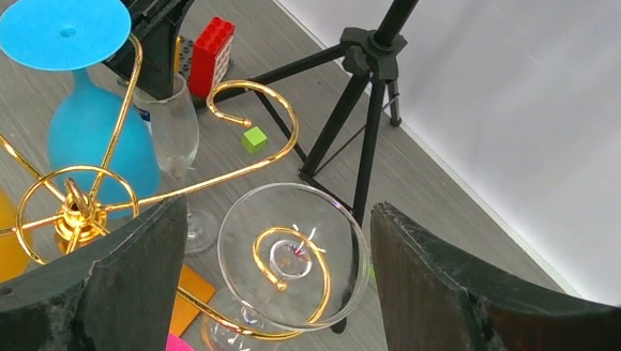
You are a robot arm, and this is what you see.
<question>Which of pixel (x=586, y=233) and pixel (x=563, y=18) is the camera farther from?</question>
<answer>pixel (x=586, y=233)</answer>
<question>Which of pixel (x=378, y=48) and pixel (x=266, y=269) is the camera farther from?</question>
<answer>pixel (x=378, y=48)</answer>
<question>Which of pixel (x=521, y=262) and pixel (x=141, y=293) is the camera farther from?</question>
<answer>pixel (x=521, y=262)</answer>
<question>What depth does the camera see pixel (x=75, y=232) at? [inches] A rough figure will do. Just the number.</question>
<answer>9</answer>
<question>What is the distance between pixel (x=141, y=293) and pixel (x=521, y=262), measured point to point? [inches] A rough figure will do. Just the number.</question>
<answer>27</answer>
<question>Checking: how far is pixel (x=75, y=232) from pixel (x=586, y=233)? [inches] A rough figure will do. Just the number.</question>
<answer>26</answer>
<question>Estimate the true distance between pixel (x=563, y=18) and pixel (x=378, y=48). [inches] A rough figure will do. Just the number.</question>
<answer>10</answer>
